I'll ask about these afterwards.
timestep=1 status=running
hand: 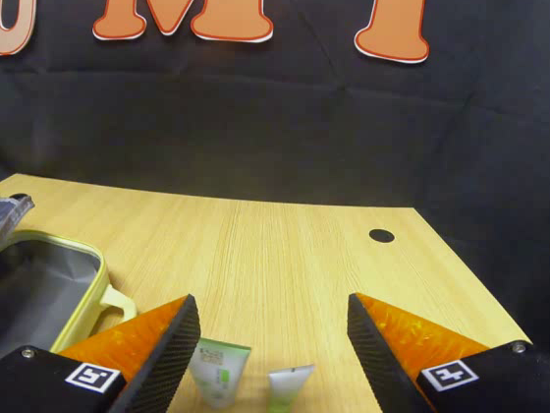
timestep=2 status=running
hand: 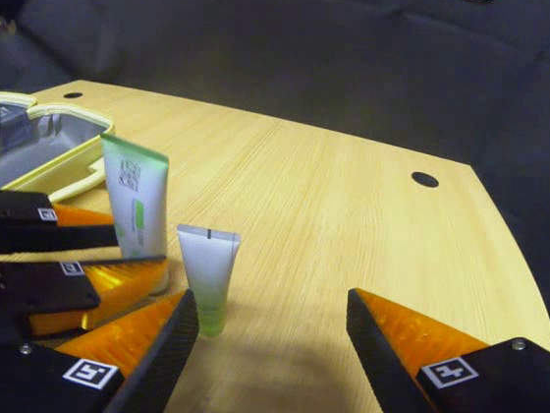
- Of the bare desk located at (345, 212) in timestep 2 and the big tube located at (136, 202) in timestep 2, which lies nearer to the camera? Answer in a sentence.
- Of the bare desk located at (345, 212) in timestep 2 and the big tube located at (136, 202) in timestep 2, the lower depth value goes to the big tube.
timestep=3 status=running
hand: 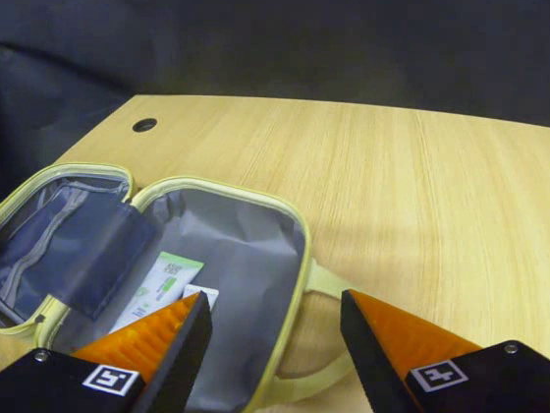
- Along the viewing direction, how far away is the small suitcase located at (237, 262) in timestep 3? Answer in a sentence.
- In camera coordinates, the small suitcase located at (237, 262) in timestep 3 has a depth of 346 millimetres.
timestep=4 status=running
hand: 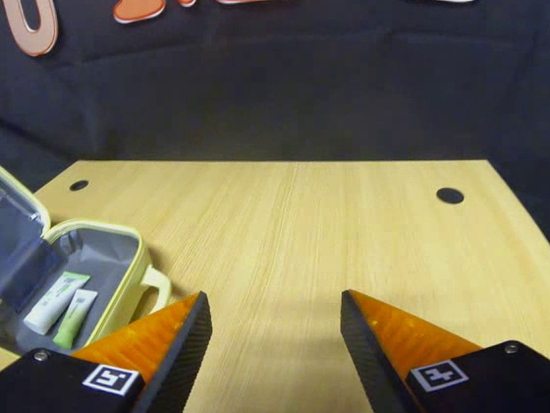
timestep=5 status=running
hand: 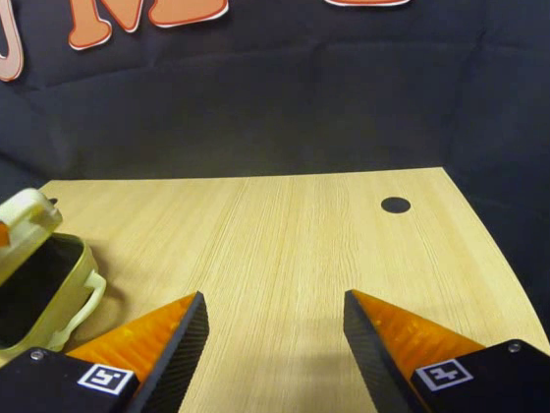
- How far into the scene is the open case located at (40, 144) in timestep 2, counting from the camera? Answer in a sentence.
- Along the camera's viewing axis, the open case located at (40, 144) in timestep 2 is 406 millimetres out.
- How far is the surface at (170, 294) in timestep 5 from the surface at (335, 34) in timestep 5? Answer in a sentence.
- The real-world distance between the surface at (170, 294) in timestep 5 and the surface at (335, 34) in timestep 5 is approximately 526 millimetres.
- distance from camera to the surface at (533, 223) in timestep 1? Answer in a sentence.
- The estimated depth of the surface at (533, 223) in timestep 1 from the camera is 626 millimetres.
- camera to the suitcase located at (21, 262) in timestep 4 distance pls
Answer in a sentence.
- From the lens, the suitcase located at (21, 262) in timestep 4 is about 353 millimetres away.
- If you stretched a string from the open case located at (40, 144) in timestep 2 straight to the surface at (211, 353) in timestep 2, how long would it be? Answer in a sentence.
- distance from the open case located at (40, 144) in timestep 2 to the surface at (211, 353) in timestep 2 is roughly 451 millimetres
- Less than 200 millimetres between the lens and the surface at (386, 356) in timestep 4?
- yes
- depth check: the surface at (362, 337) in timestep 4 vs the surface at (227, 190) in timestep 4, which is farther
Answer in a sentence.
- Looking at the surface at (362, 337) in timestep 4 and the surface at (227, 190) in timestep 4, the one further back is the surface at (227, 190) in timestep 4.
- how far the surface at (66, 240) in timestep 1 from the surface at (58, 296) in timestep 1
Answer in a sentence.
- The Euclidean distance from the surface at (66, 240) in timestep 1 to the surface at (58, 296) in timestep 1 measures 94 millimetres.
